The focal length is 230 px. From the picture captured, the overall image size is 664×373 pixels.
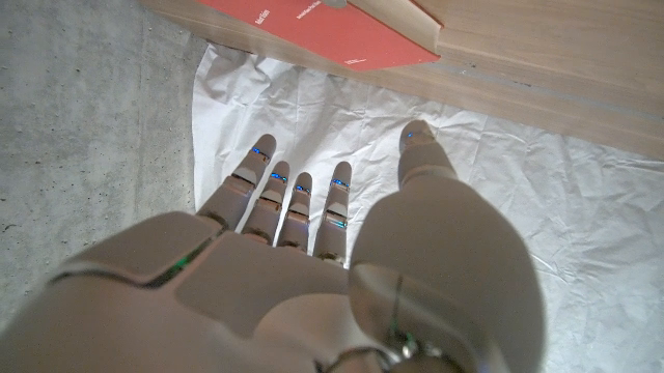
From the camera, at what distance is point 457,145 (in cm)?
62.1

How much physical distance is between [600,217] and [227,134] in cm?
103.6

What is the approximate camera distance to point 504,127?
1.954ft

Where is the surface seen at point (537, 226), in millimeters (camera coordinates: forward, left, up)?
(620, -567, -86)

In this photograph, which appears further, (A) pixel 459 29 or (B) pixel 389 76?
(B) pixel 389 76

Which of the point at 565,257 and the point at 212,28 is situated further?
the point at 565,257

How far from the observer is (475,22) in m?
0.226

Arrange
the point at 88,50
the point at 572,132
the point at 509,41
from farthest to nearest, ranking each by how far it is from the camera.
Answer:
1. the point at 572,132
2. the point at 88,50
3. the point at 509,41

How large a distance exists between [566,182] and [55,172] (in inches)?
44.84

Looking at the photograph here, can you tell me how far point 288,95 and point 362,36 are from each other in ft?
1.622

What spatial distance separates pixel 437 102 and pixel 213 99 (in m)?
0.607

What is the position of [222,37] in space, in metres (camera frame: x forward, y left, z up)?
(0.587, 0.268, 0.364)

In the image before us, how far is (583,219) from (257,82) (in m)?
0.950

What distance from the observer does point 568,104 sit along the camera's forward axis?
0.367m

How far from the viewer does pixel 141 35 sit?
513mm

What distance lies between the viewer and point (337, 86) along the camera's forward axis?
646mm

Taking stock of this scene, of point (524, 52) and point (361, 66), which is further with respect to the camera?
point (361, 66)

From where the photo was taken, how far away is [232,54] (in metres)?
0.658

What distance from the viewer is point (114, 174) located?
539mm

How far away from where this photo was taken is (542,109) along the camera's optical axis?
42.6 centimetres

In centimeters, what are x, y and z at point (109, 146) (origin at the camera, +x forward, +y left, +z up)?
(51.2, 48.6, 9.3)

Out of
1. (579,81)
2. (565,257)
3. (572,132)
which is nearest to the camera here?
(579,81)

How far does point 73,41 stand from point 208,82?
0.844 feet
